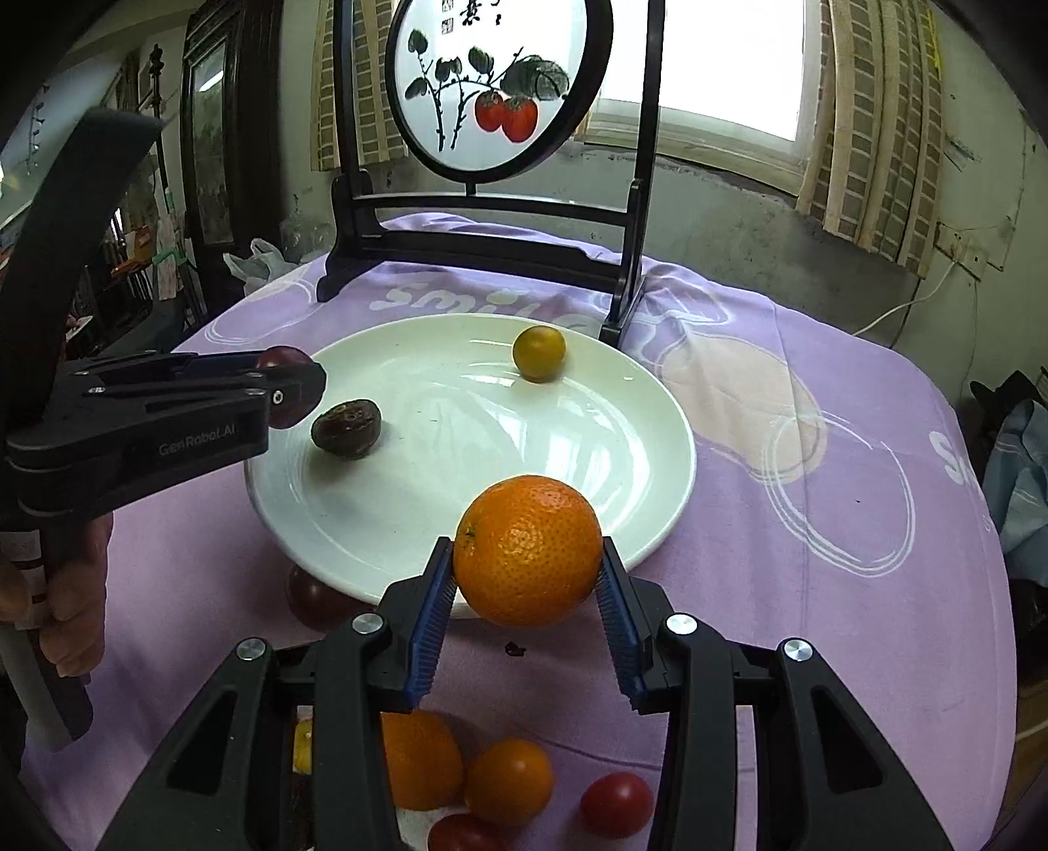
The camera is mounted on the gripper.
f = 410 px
- How far should the jaws open to grab the small yellow-green fruit at <539, 354>?
- About 3.8 centimetres, judging by the image.
- For a two-finger grasp, how wide is the orange?
- Probably around 4.0 centimetres.
- hey which is further back, the dark wrinkled fruit at <346, 427> or the small yellow-green fruit at <539, 354>
- The farther one is the small yellow-green fruit.
- Which is closer to where the photo was taken from, the purple cloth or the orange?
- The orange, it seems.
- Length of the straight line joining the purple cloth at <819, 524> and the dark wrinkled fruit at <346, 427>?
- That's roughly 29.3 centimetres.
